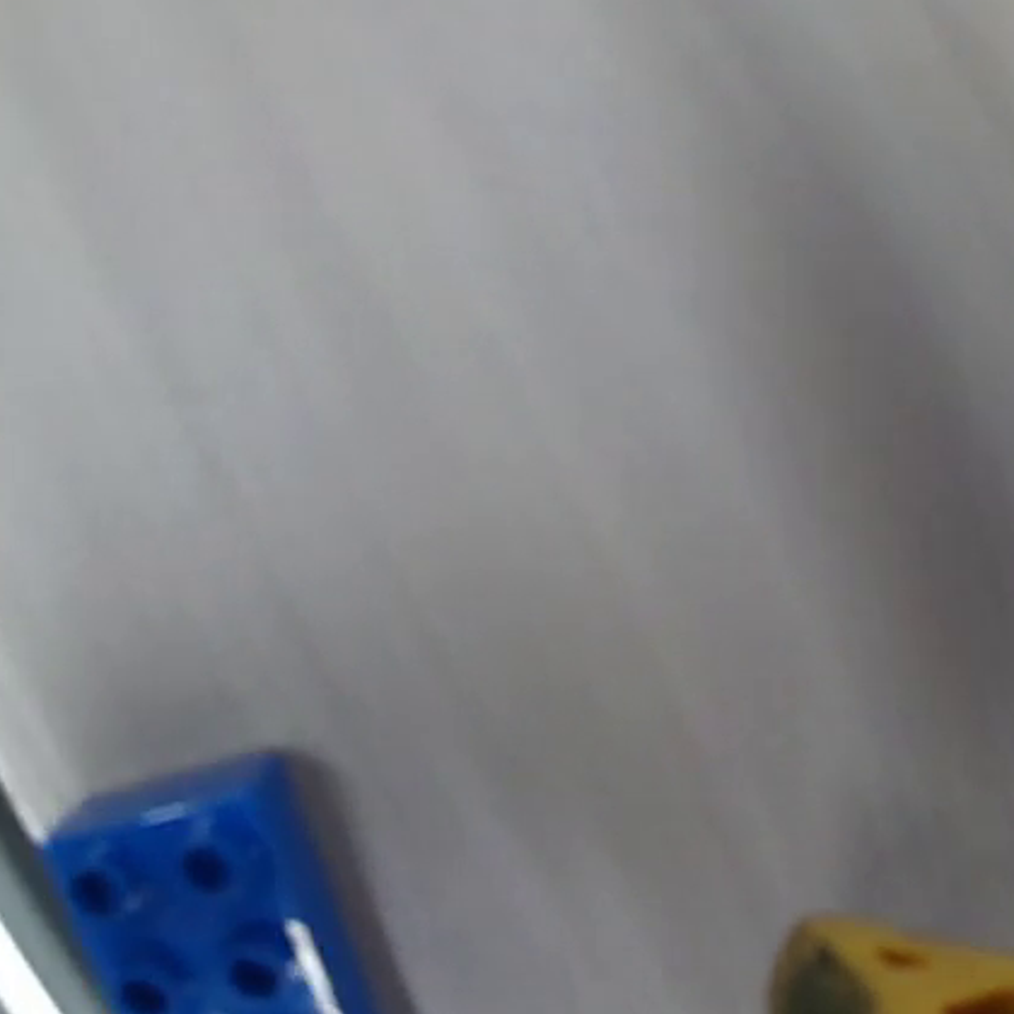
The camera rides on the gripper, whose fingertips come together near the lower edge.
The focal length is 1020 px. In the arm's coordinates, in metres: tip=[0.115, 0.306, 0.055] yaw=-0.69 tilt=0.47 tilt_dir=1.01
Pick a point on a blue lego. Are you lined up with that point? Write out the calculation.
Blue lego: pixel (199, 904)
Spot straight below the gripper: (419, 836)
Offset right in the picture ~ -0.027 m
Offset up in the picture ~ -0.004 m
Picture right, in the arm's axes = (cos(yaw), sin(yaw)) = (cos(-0.69), sin(-0.69)) = (0.771, -0.637)
Picture up, in the arm's axes = (-sin(yaw), cos(yaw)) = (0.637, 0.771)
Move = offset right * picture right + offset up * picture up = -0.027 * (0.771, -0.637) + (-0.004) * (0.637, 0.771) = (-0.023, 0.014) m
Goal = tip + move = (0.115, 0.306) + (-0.023, 0.014) = (0.092, 0.320) m
Length of the move = sqrt((-0.023)**2 + 0.014**2) = 0.027 m
Lined up (within 0.02 m)? 0.027 >= 0.02, so no
